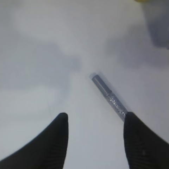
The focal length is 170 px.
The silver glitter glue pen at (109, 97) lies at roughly 24.6 cm from the camera.
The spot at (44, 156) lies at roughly 7.1 cm from the camera.
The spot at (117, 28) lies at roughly 24.8 cm from the camera.
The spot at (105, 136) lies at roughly 26.0 cm from the camera.
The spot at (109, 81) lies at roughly 25.3 cm from the camera.
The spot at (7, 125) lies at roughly 25.3 cm from the camera.
